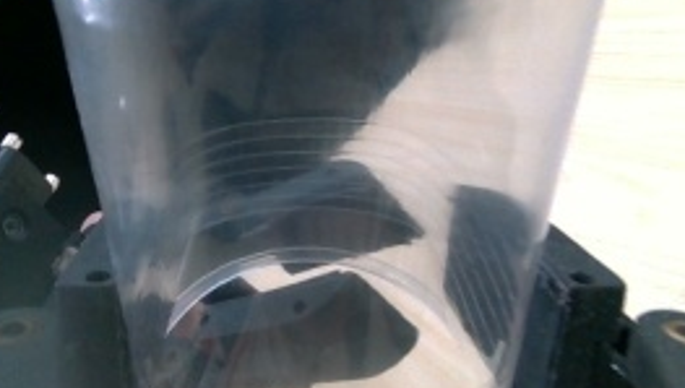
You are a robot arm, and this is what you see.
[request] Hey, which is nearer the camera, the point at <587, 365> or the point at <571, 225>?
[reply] point at <587, 365>
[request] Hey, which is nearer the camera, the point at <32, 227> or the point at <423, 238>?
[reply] point at <423, 238>
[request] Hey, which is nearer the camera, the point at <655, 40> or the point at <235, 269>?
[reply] point at <235, 269>
